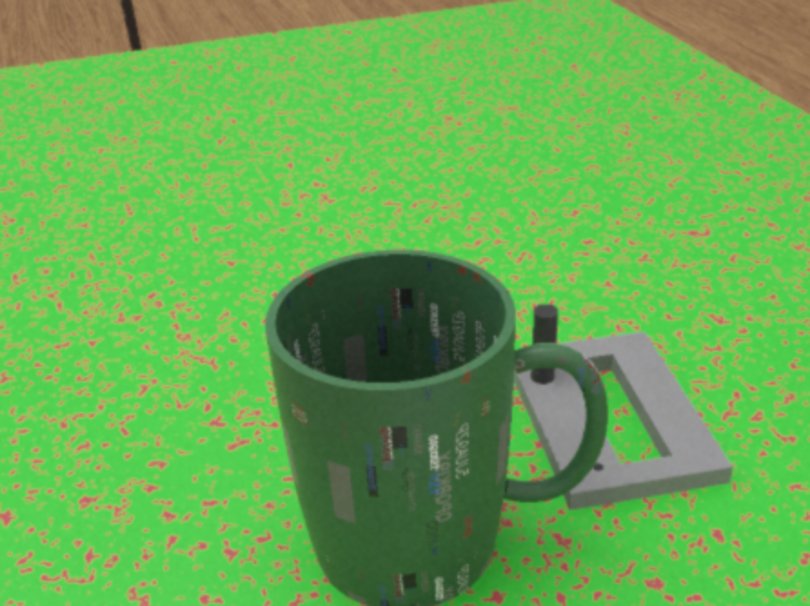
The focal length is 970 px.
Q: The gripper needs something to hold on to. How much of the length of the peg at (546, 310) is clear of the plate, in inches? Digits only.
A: 1.8
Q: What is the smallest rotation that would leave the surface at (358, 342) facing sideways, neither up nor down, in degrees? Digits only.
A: 1
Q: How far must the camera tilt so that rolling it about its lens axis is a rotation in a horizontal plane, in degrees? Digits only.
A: 57
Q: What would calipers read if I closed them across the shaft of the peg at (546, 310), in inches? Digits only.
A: 0.5
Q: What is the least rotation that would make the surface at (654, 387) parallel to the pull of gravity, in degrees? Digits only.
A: 90
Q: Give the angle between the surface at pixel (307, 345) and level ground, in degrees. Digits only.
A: 89
